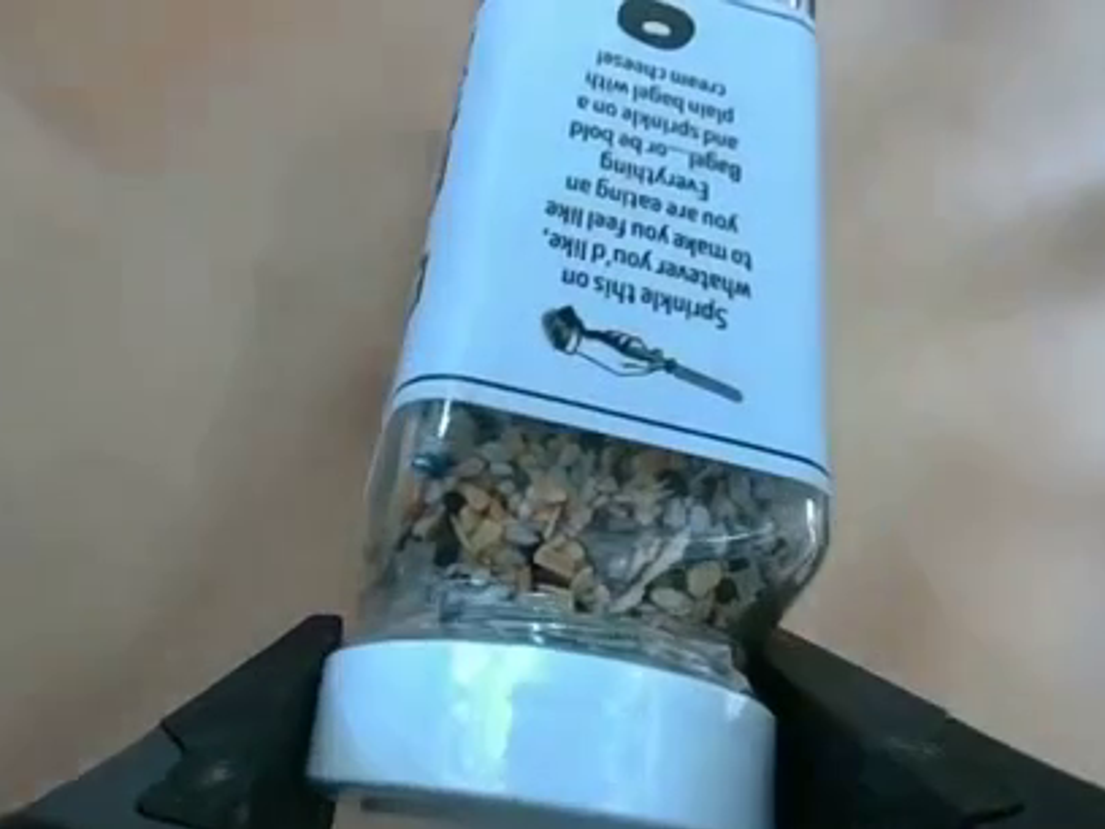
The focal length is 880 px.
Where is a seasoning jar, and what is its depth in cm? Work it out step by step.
Position in the image: (597, 524)
Opposite edges: (399, 374), (825, 453)
Size in the image = sqrt((825 - 399)**2 + (453 - 374)**2) = 433 px
Real size ~ 4.0 cm
Distance from the camera = focal length * real size / size in the image = 880 * 4.0 / 433 = 8.1 cm
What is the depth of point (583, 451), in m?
0.076
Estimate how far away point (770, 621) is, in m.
0.080
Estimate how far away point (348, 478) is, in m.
0.127
